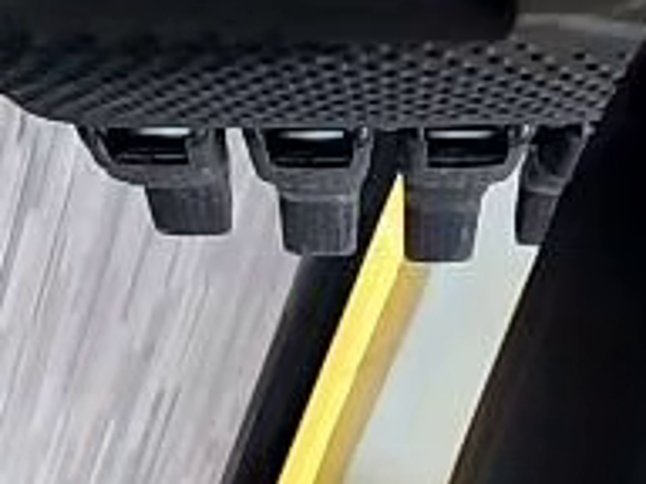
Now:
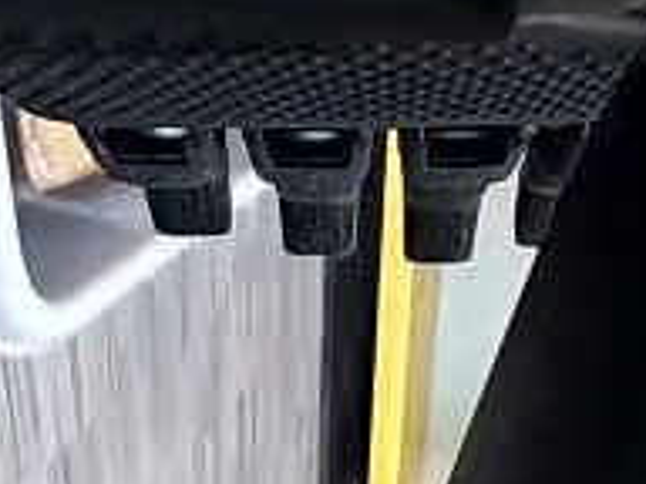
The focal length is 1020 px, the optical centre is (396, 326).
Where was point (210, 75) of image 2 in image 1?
on the gripper
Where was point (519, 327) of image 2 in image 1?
on the gripper
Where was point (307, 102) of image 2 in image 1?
on the gripper
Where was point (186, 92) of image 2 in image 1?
on the gripper
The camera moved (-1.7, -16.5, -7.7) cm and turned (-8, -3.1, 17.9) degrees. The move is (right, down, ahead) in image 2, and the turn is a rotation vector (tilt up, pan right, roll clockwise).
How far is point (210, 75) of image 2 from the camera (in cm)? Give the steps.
Match in image 1: it moves with the camera, so can't triangulate
Depth ≈ 9.3 cm
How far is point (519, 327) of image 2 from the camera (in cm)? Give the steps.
Match in image 1: it moves with the camera, so can't triangulate
Depth ≈ 7.5 cm
